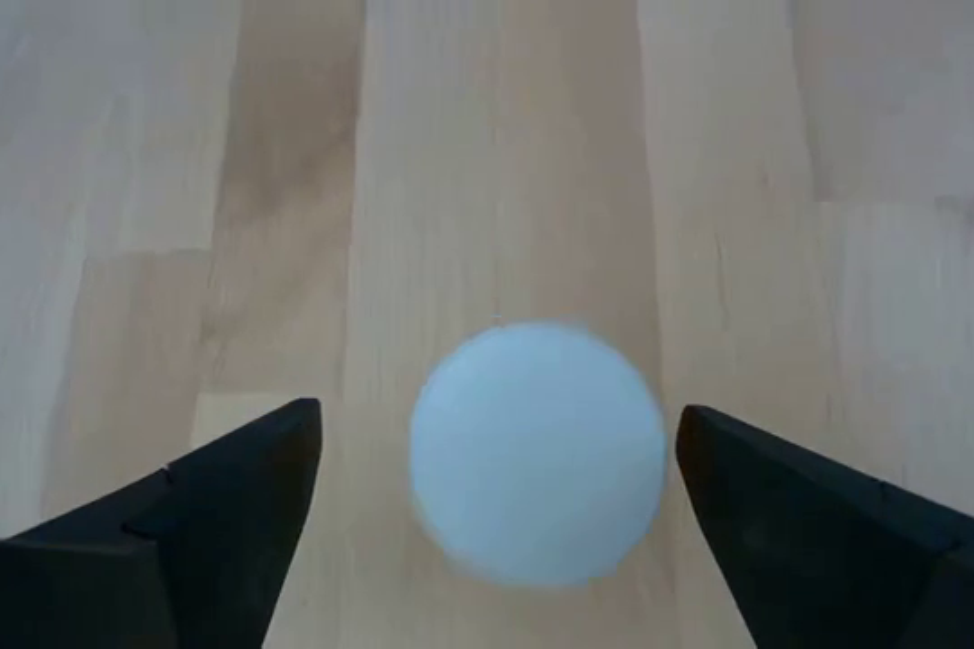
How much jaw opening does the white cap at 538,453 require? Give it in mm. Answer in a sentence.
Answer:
From the image, the width of the white cap at 538,453 is estimated at 44 millimeters.
